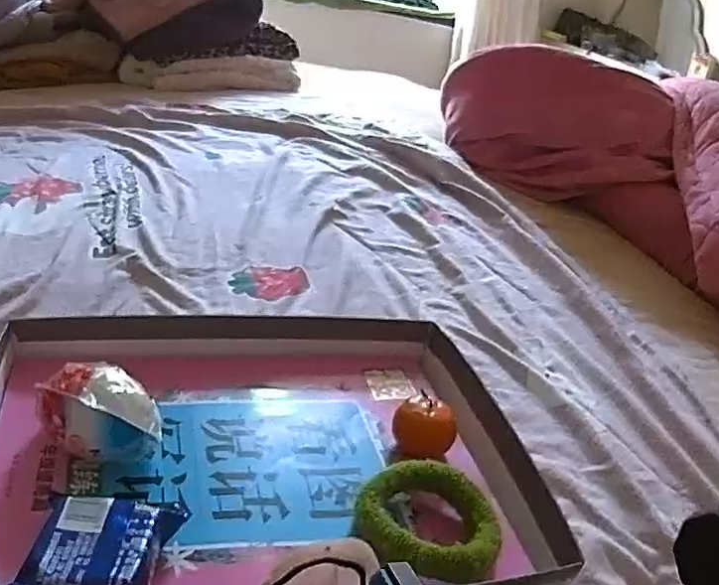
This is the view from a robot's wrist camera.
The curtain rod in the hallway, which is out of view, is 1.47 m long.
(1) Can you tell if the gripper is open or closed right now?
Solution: It can't be told from this photo, because too little of the gripper is in view.
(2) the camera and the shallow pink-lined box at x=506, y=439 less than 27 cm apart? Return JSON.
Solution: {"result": false}
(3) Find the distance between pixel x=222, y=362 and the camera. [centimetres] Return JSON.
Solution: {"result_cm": 39.5}
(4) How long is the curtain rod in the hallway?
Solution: 1.47 m
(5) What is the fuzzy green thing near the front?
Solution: A fuzzy green ring
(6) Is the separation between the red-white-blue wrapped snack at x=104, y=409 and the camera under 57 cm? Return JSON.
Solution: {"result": true}
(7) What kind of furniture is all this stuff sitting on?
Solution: It is all sitting on a bed with a wrinkled, strawberry-print sheet.
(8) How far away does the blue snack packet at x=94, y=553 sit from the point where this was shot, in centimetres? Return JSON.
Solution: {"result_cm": 21.4}
